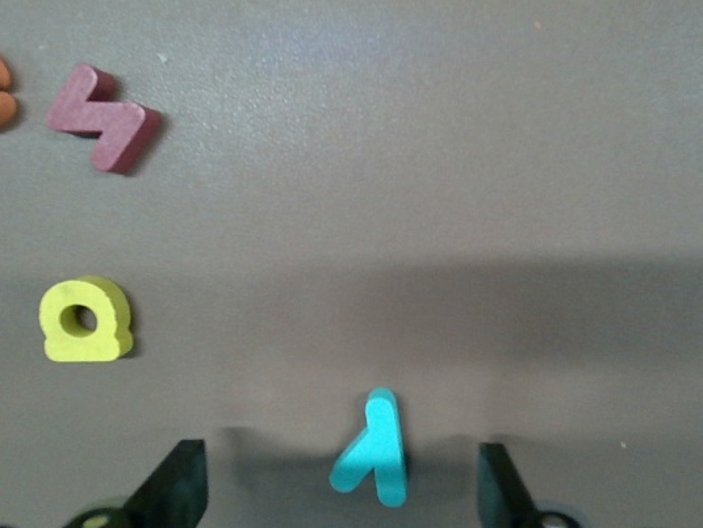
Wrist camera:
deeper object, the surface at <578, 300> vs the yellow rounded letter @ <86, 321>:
yellow rounded letter @ <86, 321>
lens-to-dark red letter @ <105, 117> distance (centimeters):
15
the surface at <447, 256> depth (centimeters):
15
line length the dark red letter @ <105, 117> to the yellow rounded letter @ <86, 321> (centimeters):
6
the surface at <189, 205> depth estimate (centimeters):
15
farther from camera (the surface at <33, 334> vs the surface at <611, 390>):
surface at <33, 334>
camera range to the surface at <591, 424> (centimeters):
15
